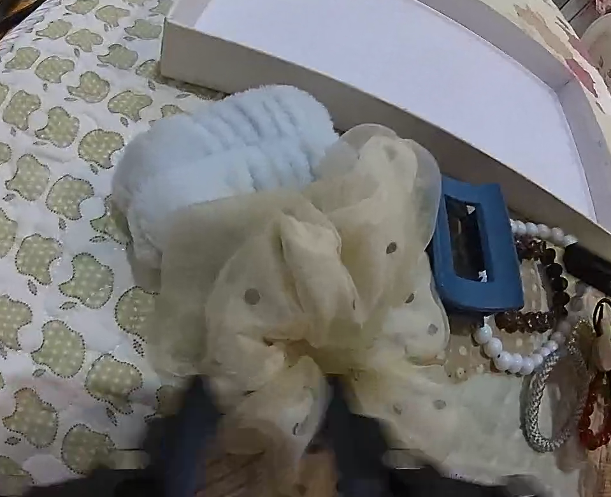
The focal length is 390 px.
1. The surface at (314,50) and the surface at (515,275): which one is nearer to the camera?
The surface at (515,275)
2. Please tell me the depth of the surface at (401,257) as seen from the camera. Round it.
Around 10 centimeters
3. Estimate the true distance between the surface at (563,170) and the surface at (246,21). Round it.
Around 26 centimeters
4. distance from camera to the surface at (338,417)? Round it.
Around 9 centimeters
5. what depth is the surface at (246,21) at
Round it.
Around 20 centimeters
6. camera to the surface at (563,170) distance pls
Round it.
Around 26 centimeters
7. Distance of the surface at (543,337) from the lens? Round it.
Around 19 centimeters
